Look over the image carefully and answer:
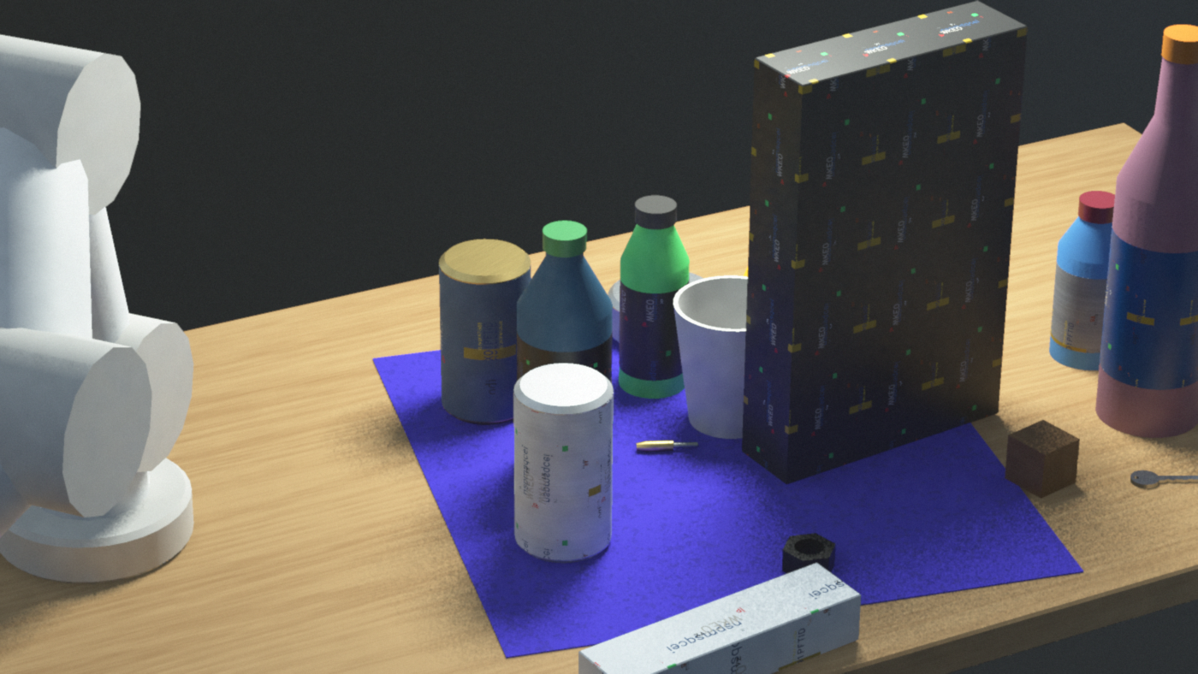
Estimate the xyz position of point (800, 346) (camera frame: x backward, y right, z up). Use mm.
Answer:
(-2202, 139, -7)

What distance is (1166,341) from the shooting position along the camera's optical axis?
2.277m

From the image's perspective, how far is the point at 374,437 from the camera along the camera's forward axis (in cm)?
230.7

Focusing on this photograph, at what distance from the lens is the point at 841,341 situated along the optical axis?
222.2 centimetres

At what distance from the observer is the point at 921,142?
2185 mm

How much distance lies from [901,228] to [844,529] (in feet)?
0.695

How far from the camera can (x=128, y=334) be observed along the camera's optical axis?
2.086 m

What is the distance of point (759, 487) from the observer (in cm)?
224.7

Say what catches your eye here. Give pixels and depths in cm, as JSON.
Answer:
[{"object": "key", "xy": [1154, 479], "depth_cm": 225.7}, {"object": "cube", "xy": [1041, 458], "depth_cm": 222.3}]

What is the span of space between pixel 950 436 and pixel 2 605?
68.7 cm

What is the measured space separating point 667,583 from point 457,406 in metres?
0.261

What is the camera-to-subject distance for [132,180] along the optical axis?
186.70 inches

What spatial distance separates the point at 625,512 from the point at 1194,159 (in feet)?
1.531

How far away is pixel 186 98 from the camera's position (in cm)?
500.4

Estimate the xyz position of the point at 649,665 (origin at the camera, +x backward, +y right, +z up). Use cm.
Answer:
(-198.7, 3.1, -20.4)

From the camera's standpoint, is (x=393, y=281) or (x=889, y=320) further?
(x=393, y=281)

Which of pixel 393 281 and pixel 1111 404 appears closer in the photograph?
pixel 1111 404

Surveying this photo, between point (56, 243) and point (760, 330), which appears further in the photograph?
point (760, 330)
